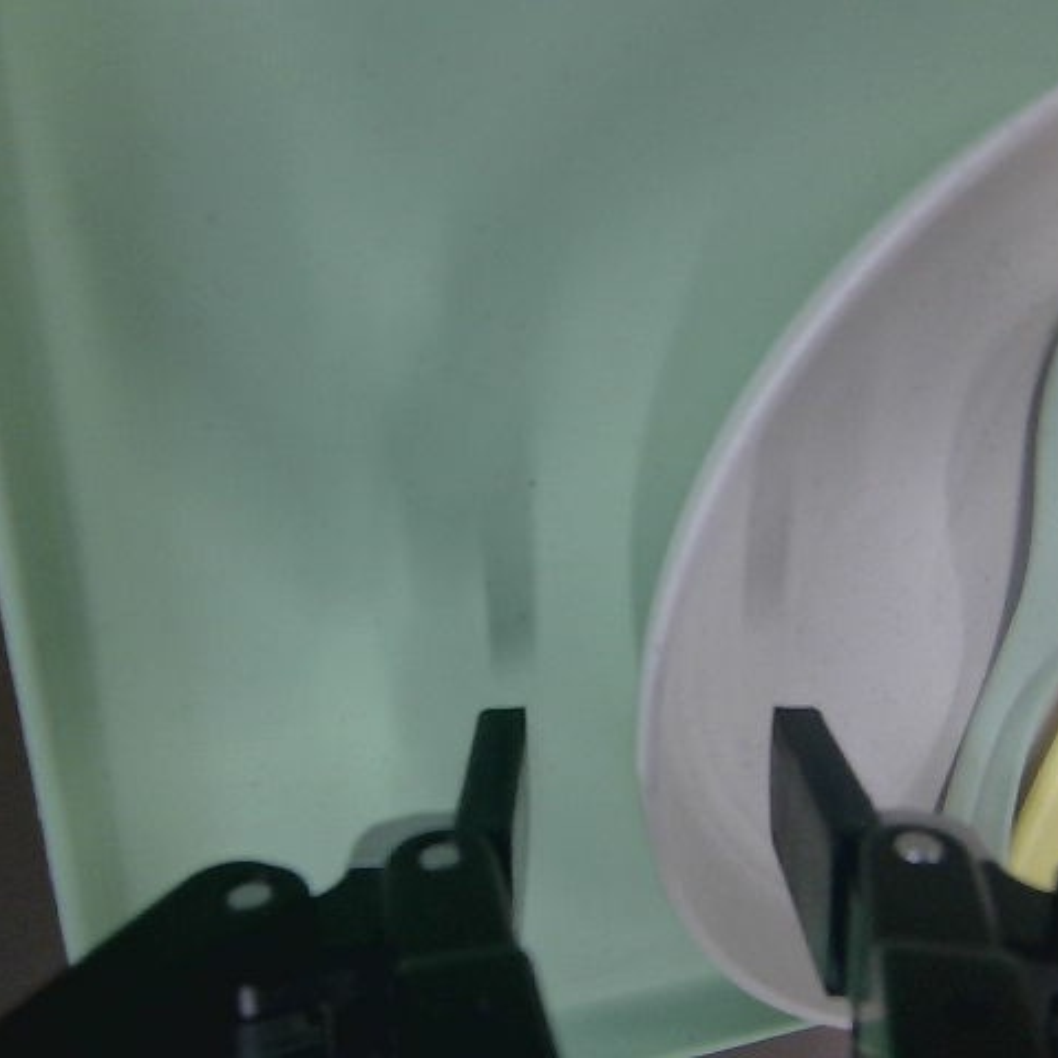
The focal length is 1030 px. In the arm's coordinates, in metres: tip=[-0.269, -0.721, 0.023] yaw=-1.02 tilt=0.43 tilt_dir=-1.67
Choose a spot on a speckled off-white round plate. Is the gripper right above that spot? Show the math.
Speckled off-white round plate: pixel (842, 555)
Going straight down, the gripper lands at: (618, 719)
Offset right in the picture ~ 0.043 m
Offset up in the picture ~ 0.020 m
Picture right, in the arm's axes = (cos(yaw), sin(yaw)) = (cos(-1.02), sin(-1.02)) = (0.523, -0.852)
Picture up, in the arm's axes = (-sin(yaw), cos(yaw)) = (0.852, 0.523)
Move = offset right * picture right + offset up * picture up = 0.043 * (0.523, -0.852) + 0.020 * (0.852, 0.523) = (0.040, -0.026) m
New position = tip + move = (-0.269, -0.721) + (0.040, -0.026) = (-0.229, -0.747) m
Distance to move = sqrt(0.040**2 + (-0.026)**2) = 0.048 m
Lined up (within 0.02 m)? 0.048 >= 0.02, so no
